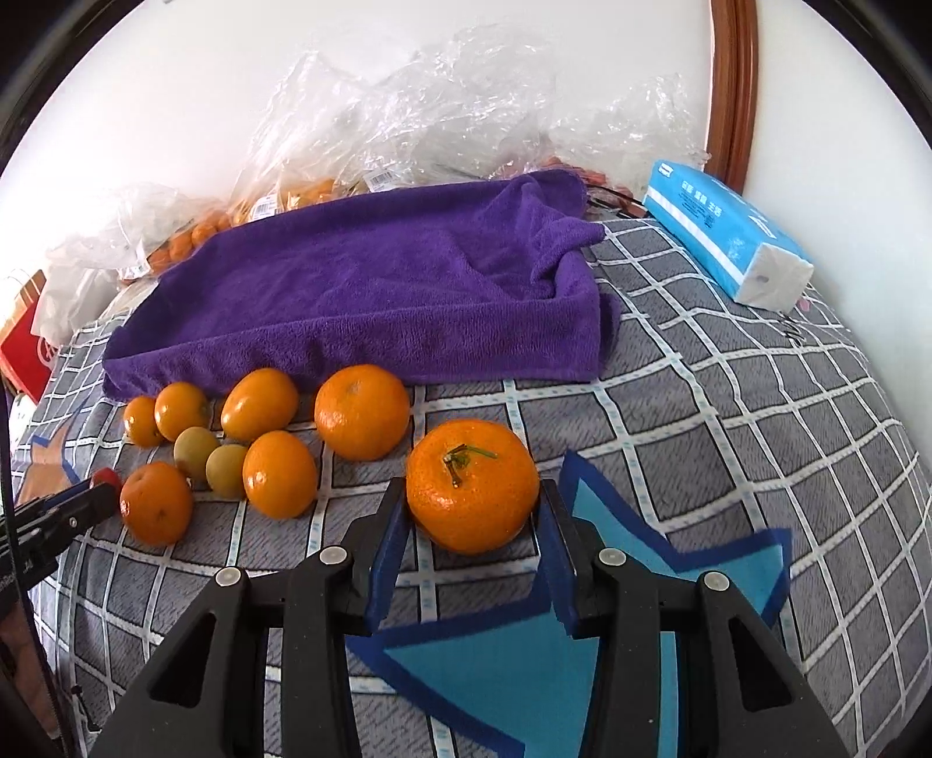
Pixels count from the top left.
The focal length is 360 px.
will need to grip the stemmed orange, how wide is it
Report lengths in cm. 3.8
distance the purple towel @ column 373, row 292 and the blue tissue pack @ column 728, row 234
Report lengths in cm. 25.2
Out of the stemmed orange and the purple towel, which is closer in? stemmed orange
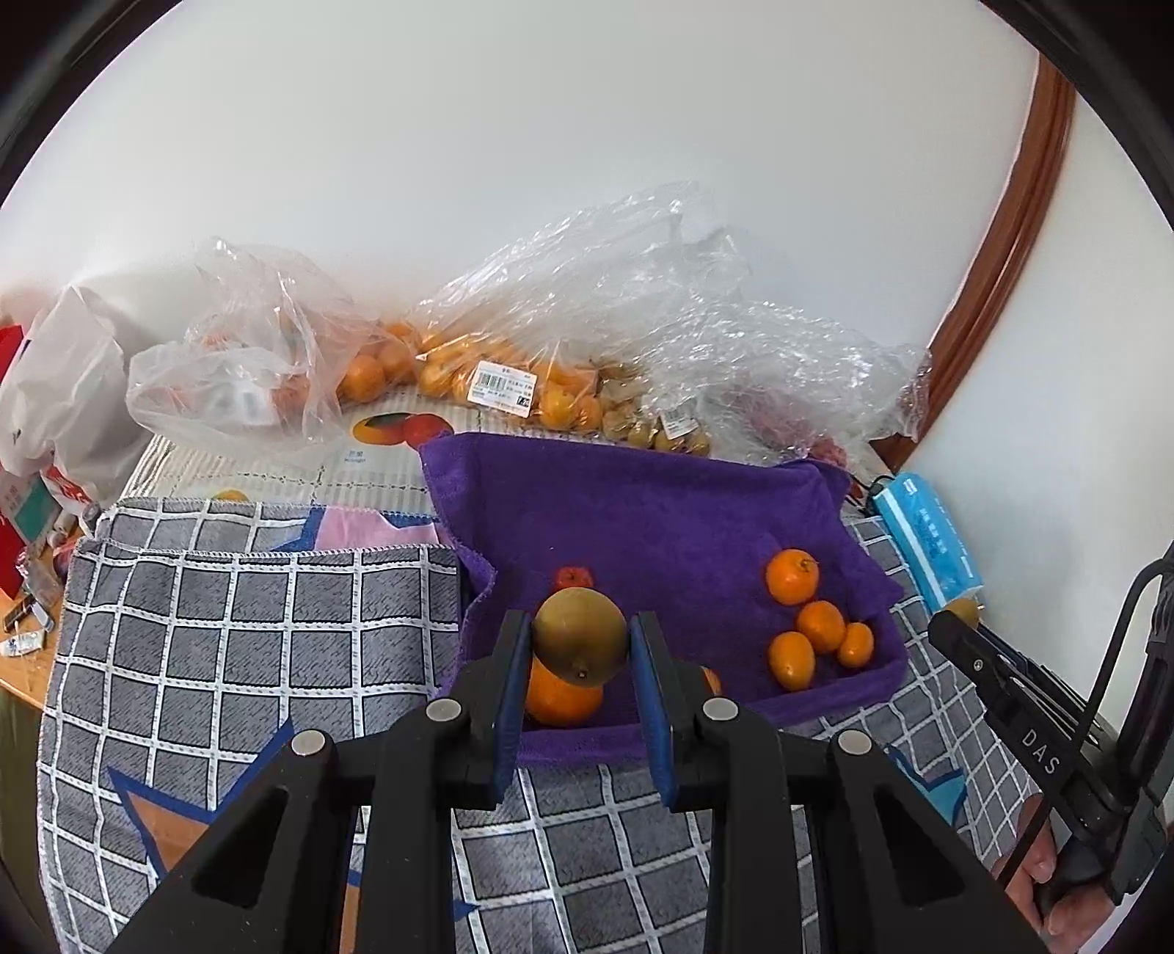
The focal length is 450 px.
will need to grip the white price labels, how wide is it
Report lengths in cm. 3.9
